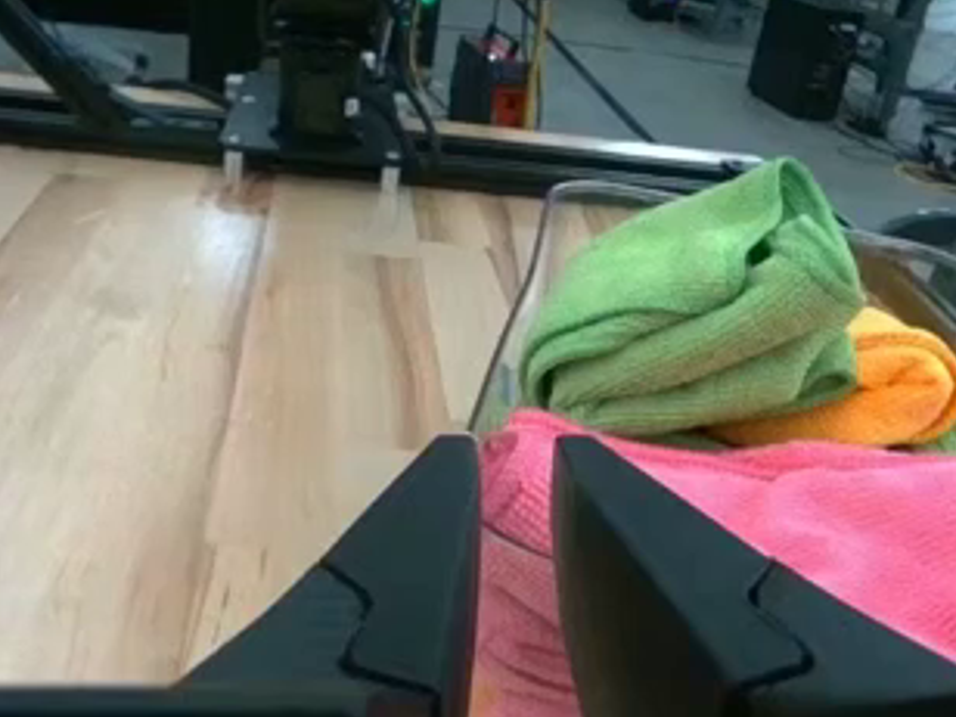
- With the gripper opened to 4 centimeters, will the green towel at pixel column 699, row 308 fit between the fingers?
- no
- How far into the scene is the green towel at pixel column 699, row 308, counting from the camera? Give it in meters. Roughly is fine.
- approx. 0.29 meters
